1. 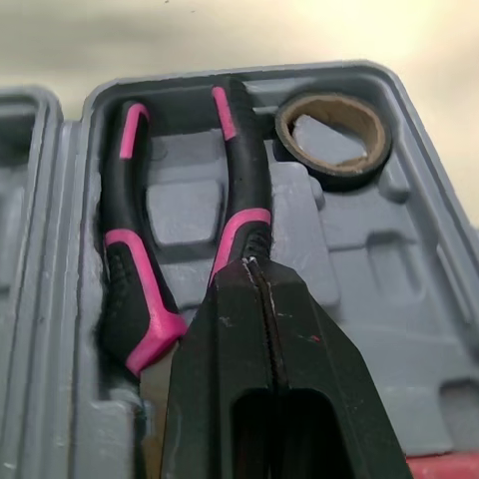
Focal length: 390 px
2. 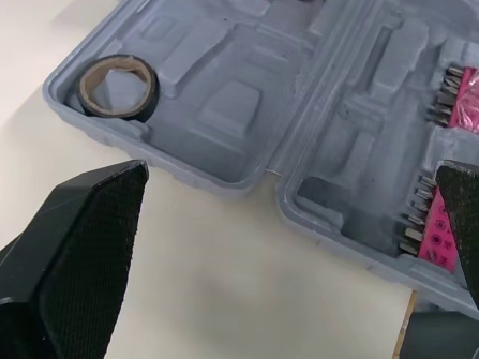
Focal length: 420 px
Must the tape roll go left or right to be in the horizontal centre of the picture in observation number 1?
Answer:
Left
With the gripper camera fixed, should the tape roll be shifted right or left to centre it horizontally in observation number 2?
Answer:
Right
